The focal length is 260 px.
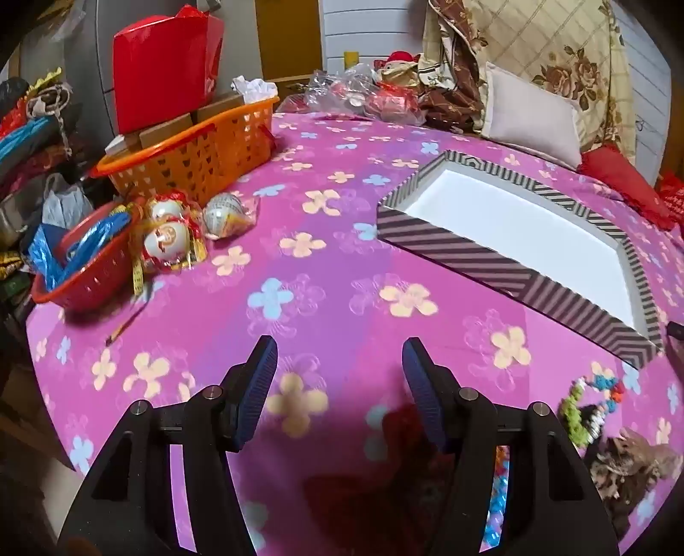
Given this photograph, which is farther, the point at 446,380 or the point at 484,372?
the point at 484,372

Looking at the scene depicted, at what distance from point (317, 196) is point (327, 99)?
0.563 meters

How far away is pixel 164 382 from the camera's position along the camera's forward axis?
15.4 cm

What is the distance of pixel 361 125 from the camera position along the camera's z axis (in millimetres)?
597

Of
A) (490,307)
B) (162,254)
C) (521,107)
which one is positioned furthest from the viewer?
(521,107)

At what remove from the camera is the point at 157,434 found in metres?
0.058

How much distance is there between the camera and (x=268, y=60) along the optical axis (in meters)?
0.933

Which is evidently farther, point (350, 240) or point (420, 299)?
point (350, 240)

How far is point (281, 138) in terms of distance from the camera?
499 mm

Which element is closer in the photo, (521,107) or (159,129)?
(159,129)

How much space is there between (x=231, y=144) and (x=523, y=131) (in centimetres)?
86.6

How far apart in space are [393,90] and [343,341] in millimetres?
885

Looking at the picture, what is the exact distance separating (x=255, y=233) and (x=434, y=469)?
267 millimetres

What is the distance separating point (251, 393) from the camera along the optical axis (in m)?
0.083

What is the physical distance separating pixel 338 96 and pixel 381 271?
2.508 feet

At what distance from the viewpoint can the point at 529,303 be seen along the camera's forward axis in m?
0.180

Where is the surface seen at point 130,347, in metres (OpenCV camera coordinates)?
(-0.184, 0.060, 0.174)

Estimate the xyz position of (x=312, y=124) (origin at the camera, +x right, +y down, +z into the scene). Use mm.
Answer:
(-63, -381, 564)

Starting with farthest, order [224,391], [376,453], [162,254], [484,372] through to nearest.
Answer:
[162,254] → [484,372] → [376,453] → [224,391]

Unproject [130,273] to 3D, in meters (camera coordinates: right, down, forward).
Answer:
(-0.223, -0.007, 0.217)

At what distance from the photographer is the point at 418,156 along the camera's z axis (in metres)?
0.421

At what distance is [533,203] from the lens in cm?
29.6

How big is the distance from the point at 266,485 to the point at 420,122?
0.799m
